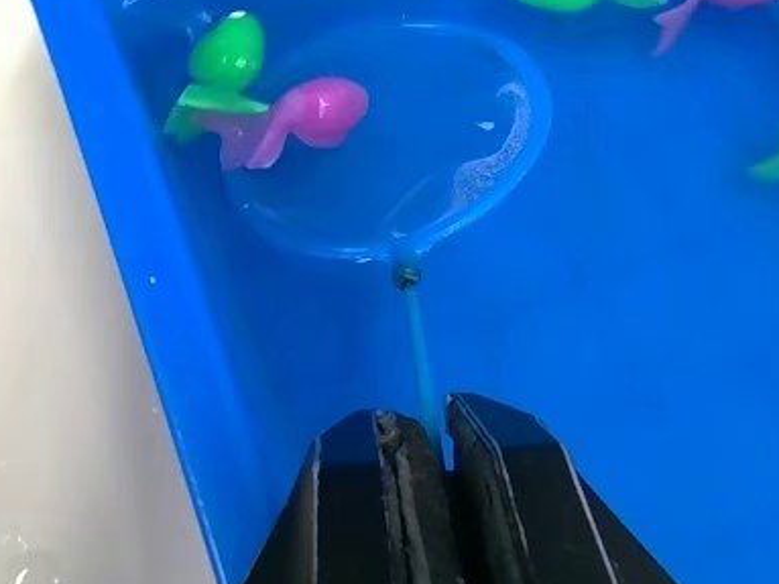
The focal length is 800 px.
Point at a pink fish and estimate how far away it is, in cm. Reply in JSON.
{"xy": [320, 110], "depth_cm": 17.1}
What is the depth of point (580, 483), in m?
0.07
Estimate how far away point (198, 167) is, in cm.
18.4
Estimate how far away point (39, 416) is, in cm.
19.6
